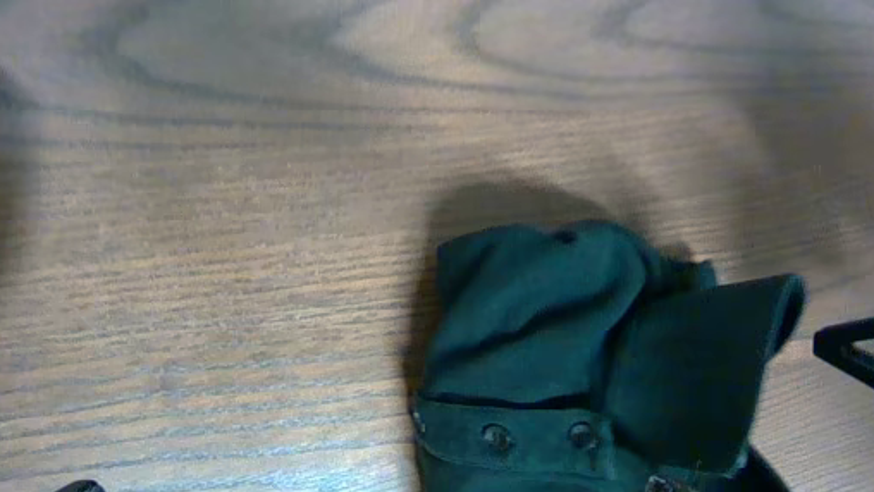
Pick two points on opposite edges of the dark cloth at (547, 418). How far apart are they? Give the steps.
Physical size ≈ 14.2 cm
Edges: (415, 418), (752, 418)
Apparent size = 752 − 415 = 337 px
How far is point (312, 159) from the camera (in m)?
0.310
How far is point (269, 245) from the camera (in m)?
0.302
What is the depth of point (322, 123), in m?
0.313
